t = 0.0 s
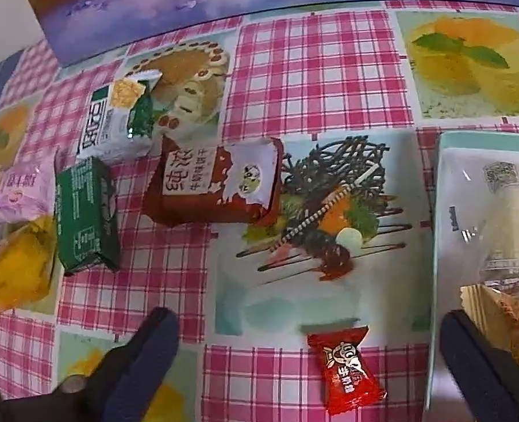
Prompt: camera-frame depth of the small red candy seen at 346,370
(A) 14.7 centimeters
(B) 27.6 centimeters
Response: (A) 14.7 centimeters

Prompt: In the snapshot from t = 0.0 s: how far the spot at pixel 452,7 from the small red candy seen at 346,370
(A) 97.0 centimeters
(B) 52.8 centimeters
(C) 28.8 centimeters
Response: (C) 28.8 centimeters

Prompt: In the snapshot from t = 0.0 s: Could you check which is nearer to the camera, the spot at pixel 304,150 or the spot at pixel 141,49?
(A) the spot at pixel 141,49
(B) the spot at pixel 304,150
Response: (B) the spot at pixel 304,150

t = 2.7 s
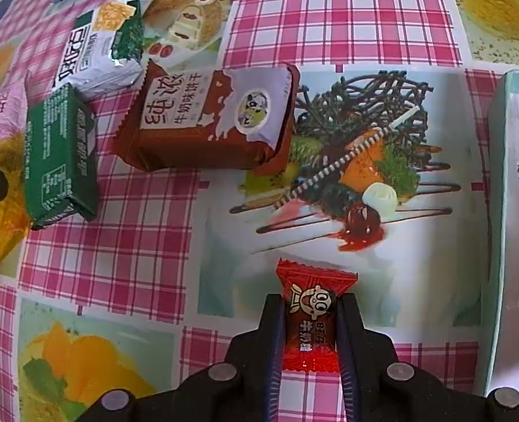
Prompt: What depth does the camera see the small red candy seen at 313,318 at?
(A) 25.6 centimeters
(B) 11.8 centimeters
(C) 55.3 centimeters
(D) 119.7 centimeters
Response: (B) 11.8 centimeters

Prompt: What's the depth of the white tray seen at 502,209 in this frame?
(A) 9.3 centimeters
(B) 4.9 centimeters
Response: (A) 9.3 centimeters

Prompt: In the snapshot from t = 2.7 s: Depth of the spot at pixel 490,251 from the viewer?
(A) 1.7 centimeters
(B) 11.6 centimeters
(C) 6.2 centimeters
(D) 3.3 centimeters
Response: (B) 11.6 centimeters

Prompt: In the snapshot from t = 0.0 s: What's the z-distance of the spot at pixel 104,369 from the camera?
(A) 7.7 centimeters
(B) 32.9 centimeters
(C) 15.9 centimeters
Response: (A) 7.7 centimeters

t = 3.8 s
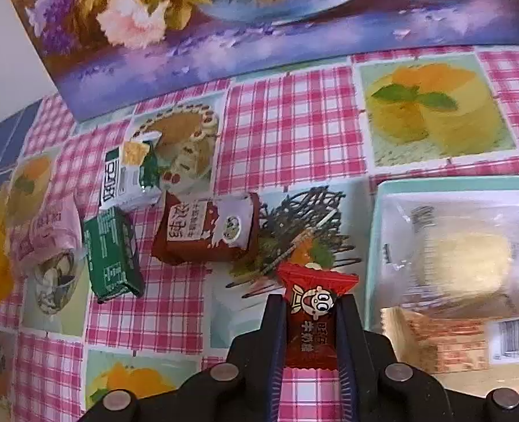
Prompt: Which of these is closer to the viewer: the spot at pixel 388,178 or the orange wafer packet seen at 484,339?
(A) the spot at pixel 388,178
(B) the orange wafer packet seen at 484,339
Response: (B) the orange wafer packet seen at 484,339

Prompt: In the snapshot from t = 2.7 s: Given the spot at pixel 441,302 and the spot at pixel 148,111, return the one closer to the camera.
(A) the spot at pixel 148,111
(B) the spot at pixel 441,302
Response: (B) the spot at pixel 441,302

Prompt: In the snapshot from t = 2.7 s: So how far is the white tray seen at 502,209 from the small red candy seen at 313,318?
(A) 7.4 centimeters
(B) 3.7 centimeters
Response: (A) 7.4 centimeters

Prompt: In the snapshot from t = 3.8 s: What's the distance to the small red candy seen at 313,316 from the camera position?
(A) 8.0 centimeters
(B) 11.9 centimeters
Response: (B) 11.9 centimeters

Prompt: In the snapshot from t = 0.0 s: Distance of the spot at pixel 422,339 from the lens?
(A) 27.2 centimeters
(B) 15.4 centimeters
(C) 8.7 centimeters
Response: (B) 15.4 centimeters

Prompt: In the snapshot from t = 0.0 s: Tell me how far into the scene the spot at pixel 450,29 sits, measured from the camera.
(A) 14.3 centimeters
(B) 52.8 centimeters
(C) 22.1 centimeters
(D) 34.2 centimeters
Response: (C) 22.1 centimeters

